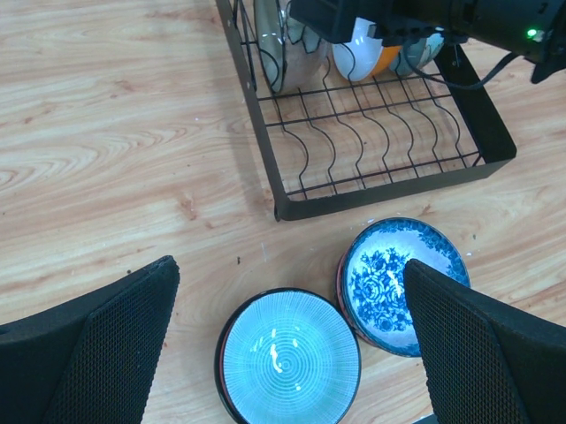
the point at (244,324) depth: 30.7 centimeters
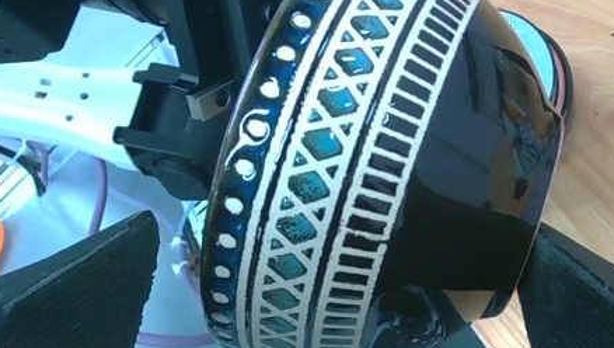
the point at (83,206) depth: 69.8 centimeters
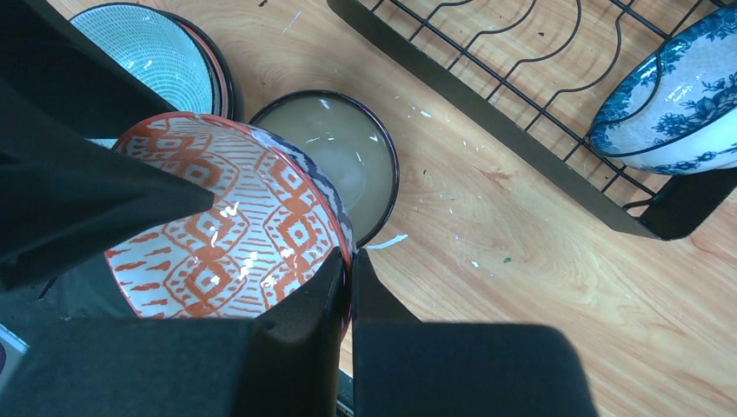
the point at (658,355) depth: 28.9 centimeters
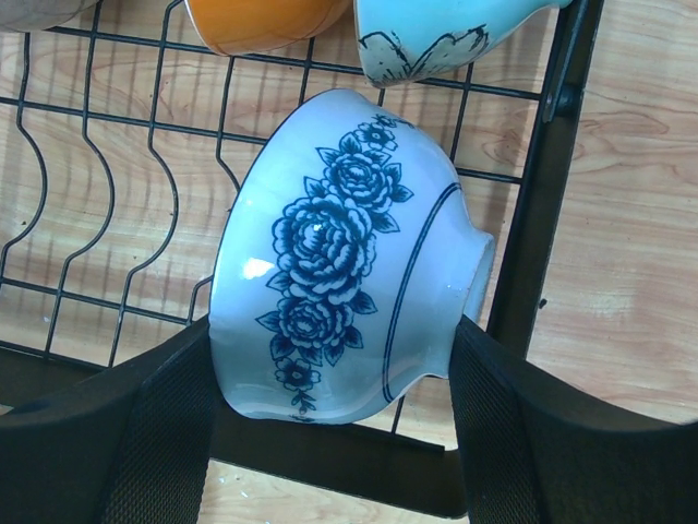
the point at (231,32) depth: 15.9 centimeters
